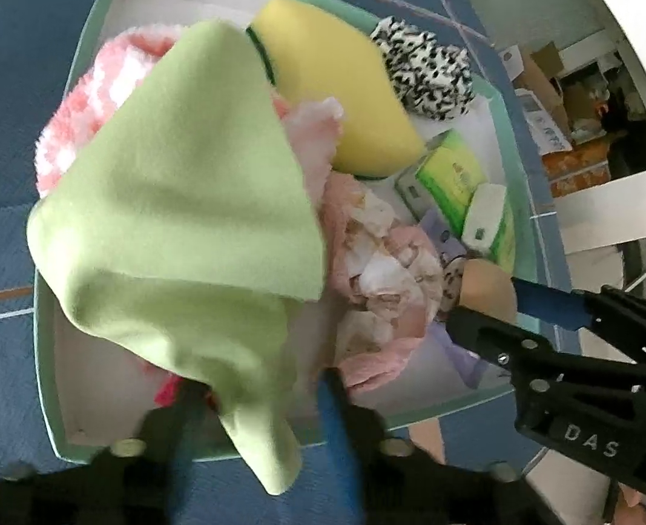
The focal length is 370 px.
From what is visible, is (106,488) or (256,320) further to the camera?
(256,320)

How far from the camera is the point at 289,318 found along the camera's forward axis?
0.12 m

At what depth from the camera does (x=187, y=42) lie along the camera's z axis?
7.0cm

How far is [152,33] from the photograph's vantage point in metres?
0.10

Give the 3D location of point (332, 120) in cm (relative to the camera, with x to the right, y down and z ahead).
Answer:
(0.5, -4.9, 12.2)

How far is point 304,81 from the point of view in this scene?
0.13 metres

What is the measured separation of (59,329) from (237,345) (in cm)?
7.5

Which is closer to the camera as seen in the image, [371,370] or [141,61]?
[141,61]

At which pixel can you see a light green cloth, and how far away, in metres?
[175,206], 0.069 metres

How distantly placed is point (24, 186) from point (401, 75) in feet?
0.68

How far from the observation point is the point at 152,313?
0.08 metres

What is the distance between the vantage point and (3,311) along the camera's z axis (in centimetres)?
10.1

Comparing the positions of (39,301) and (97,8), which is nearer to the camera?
(39,301)

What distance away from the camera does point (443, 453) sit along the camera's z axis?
0.21m

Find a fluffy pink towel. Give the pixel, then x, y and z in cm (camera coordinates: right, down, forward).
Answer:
[90, 109], at (-6.4, -4.6, 8.5)

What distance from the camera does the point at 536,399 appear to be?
10.1cm

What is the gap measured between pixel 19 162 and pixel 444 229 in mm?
212

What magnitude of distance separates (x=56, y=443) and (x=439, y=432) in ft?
0.68

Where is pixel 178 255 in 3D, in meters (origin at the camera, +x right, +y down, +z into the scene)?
(-0.029, -0.002, 0.071)
